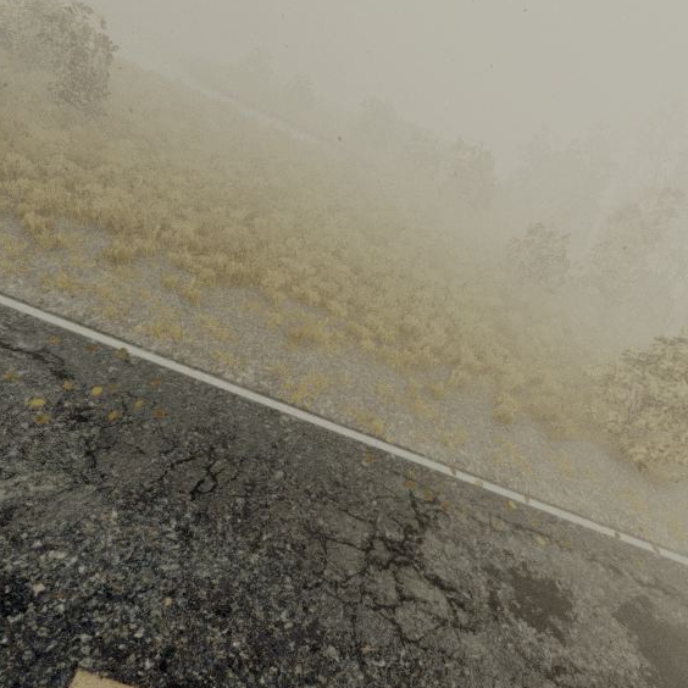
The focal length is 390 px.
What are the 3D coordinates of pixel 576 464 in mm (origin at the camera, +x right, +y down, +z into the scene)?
(4901, 2503, 8190)

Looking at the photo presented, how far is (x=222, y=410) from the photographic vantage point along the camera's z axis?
5.89 metres

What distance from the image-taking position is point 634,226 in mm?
15378

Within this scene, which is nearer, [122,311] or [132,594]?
[132,594]

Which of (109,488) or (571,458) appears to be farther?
(571,458)

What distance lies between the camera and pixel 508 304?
13152mm

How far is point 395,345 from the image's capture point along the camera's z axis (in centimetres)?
927

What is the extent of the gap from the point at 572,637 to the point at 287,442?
175 inches

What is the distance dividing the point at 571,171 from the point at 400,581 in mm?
33909

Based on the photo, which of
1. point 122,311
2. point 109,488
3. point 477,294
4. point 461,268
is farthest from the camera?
point 461,268

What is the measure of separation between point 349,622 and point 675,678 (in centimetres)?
446

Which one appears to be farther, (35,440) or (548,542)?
(548,542)

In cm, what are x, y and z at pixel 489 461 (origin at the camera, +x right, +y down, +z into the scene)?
(273, 217, 731)

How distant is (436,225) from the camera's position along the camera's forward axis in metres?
17.6

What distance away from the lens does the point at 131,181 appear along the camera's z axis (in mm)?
11087

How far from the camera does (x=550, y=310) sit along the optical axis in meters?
14.2

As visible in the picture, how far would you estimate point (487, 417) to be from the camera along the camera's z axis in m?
8.34

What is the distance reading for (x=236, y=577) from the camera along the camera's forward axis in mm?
4255

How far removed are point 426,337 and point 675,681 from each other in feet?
22.4

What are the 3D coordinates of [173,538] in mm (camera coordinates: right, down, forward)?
(-1806, 2059, 4334)

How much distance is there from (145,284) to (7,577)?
17.4ft

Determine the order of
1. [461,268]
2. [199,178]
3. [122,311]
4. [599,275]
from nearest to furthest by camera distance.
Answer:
[122,311] → [199,178] → [461,268] → [599,275]

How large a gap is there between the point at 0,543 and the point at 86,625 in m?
1.13
